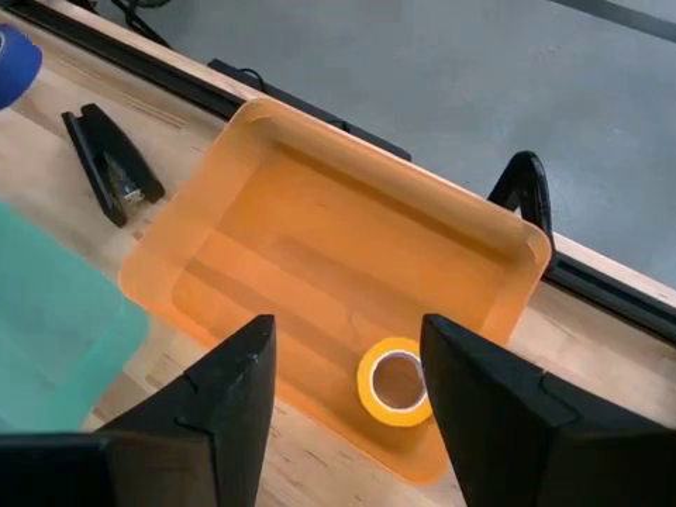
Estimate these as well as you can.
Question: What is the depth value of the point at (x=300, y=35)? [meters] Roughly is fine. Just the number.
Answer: 1.57

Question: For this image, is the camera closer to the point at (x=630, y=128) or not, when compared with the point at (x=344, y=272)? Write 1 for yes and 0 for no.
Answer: 0

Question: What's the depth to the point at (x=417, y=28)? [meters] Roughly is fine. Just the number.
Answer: 1.56

